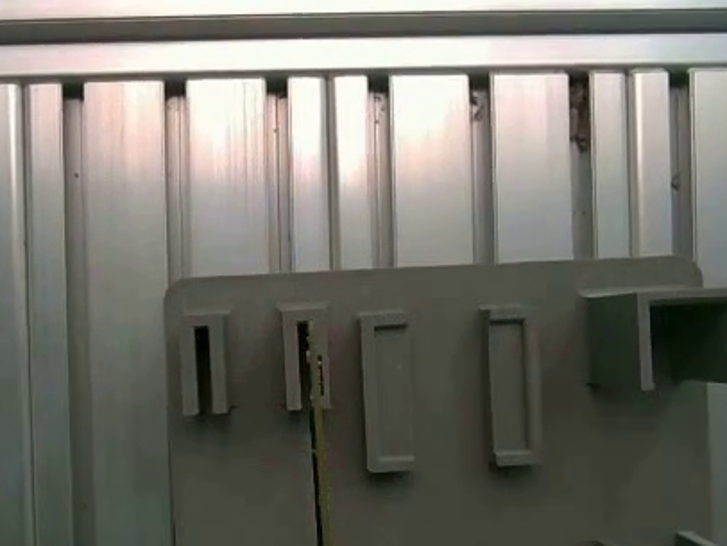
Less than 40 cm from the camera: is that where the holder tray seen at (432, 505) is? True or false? true
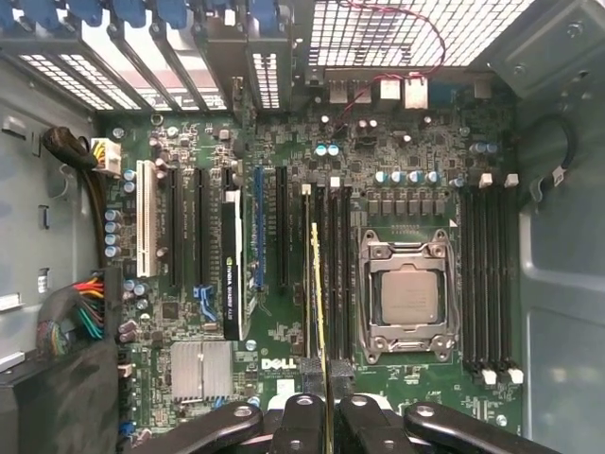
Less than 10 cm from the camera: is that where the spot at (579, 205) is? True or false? false
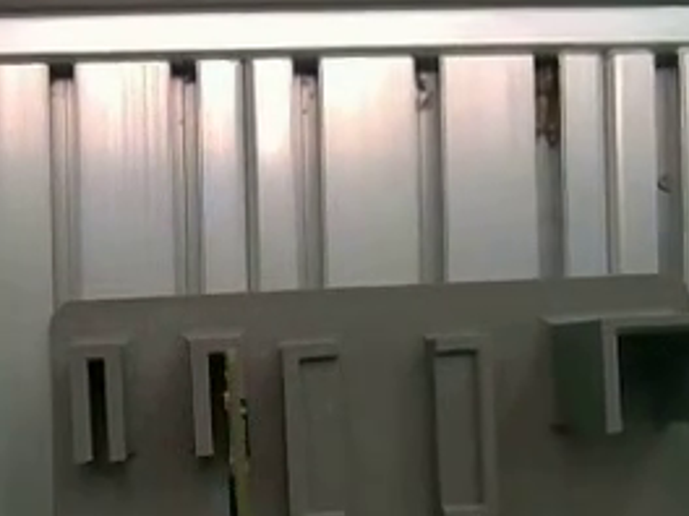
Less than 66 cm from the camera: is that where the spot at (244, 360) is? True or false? true
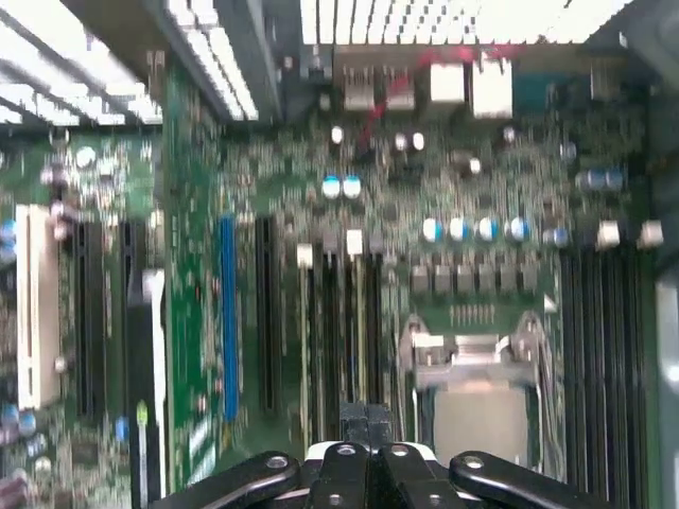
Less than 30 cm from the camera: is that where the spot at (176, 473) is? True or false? true
